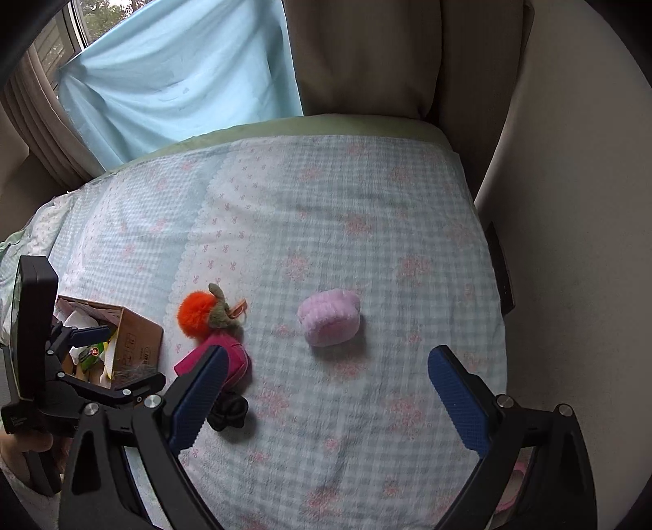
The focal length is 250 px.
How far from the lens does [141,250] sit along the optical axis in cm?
44.7

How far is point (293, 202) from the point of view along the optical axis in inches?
16.99

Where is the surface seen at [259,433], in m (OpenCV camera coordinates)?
(-0.088, 0.202, 0.275)

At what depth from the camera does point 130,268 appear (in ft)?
1.414

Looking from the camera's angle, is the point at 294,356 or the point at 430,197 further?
the point at 430,197

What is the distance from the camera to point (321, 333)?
0.944ft

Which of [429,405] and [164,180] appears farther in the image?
[164,180]

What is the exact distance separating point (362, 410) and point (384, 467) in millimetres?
84

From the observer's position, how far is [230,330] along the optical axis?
1.122 feet

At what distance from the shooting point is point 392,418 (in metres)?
0.265

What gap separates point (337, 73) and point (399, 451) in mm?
765

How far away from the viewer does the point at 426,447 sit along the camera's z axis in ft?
0.787

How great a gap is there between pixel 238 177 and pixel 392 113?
1.437ft

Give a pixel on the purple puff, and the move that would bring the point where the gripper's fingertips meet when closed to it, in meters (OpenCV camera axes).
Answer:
(329, 317), offset (0.002, 0.006, 0.147)

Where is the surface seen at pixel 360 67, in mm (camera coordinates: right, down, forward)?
(82, -511, 437)

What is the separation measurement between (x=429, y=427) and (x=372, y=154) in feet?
1.619

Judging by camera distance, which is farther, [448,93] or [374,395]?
[448,93]

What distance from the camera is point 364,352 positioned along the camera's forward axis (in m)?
0.308
